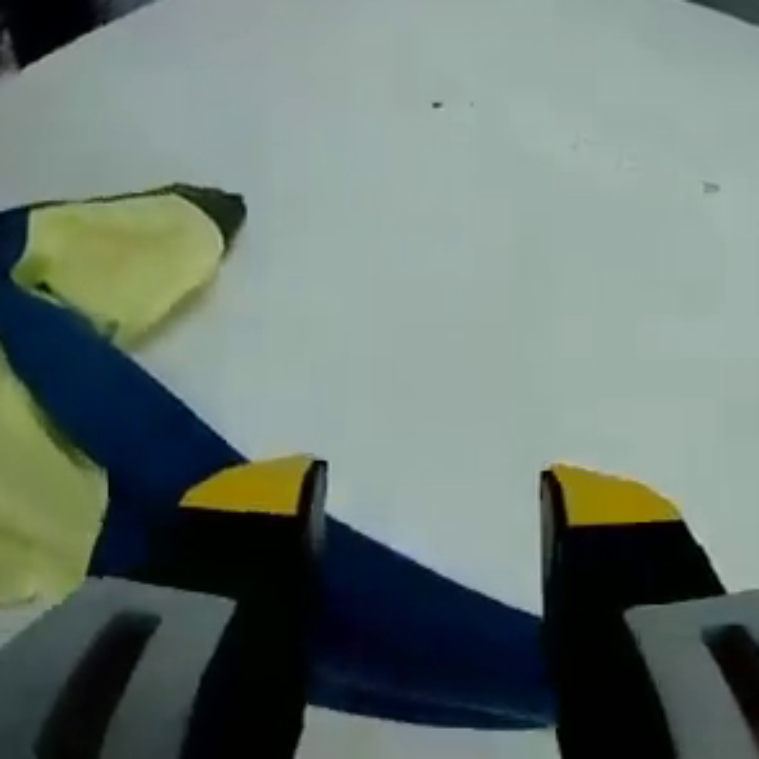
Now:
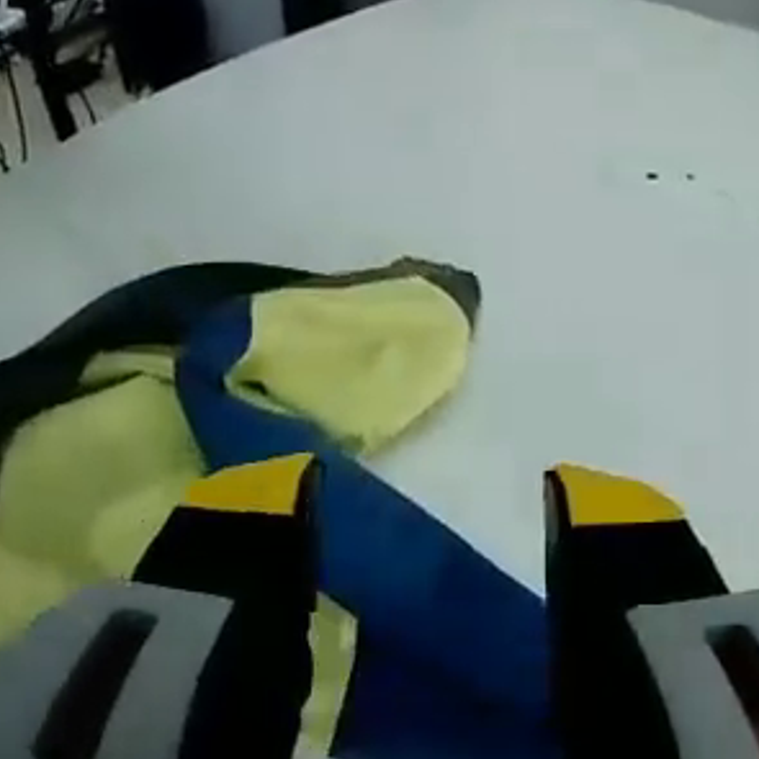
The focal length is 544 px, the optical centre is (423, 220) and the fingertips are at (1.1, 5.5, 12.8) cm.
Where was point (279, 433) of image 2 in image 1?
[48, 316]
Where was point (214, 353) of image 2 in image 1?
[3, 257]
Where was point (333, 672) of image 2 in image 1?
[87, 523]
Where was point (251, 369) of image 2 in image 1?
[36, 270]
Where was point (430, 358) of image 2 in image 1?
[181, 260]
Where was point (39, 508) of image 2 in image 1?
out of view
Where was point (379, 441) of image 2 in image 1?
[135, 327]
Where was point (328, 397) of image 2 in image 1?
[95, 292]
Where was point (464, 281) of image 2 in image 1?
[226, 201]
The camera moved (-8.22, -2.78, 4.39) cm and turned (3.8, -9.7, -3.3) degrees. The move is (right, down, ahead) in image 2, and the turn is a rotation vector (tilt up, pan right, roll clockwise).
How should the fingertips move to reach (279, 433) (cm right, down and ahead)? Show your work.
Same point in image 1: (48, 316)
Lens distortion: too large to triangulate
Depth ≈ 17.7 cm
Right of the camera ≈ -5.1 cm
Down from the camera ≈ 7.6 cm
Offset = (right, down, depth) - fingertips = (-5.1, 7.6, 17.7) - (1.1, 5.5, 12.8) = (-6.2, 2.1, 4.9) cm
If I closed now, would that point be between the fingertips? no
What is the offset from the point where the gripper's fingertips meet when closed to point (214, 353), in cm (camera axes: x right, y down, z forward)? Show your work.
Same point in image 1: (3, 257)
Lens distortion: too large to triangulate
Depth ≈ 18.2 cm
Right of the camera ≈ -7.5 cm
Down from the camera ≈ 4.8 cm
Offset = (right, down, depth) - fingertips = (-7.5, 4.8, 18.2) - (1.1, 5.5, 12.8) = (-8.6, -0.7, 5.4) cm
If I closed now, would that point be between the fingertips? no
